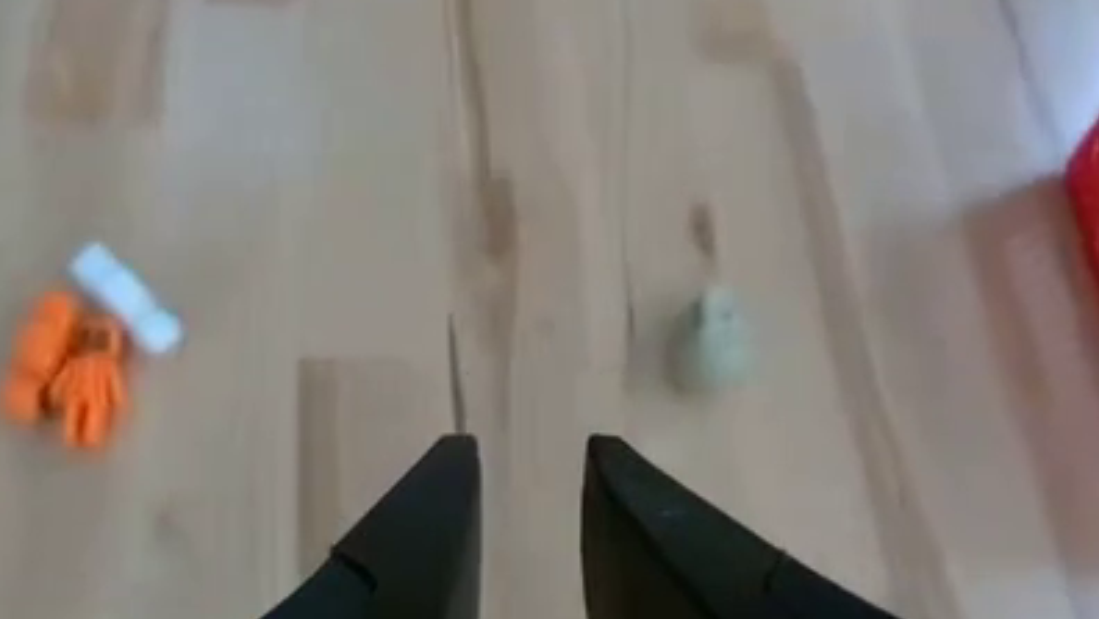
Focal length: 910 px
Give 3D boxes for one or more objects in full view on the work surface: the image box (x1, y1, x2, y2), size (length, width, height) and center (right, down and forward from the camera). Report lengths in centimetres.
1. small white toy: [69, 241, 183, 355]; [3.5, 1.2, 1.5]; [-11.6, -0.1, 24.1] cm

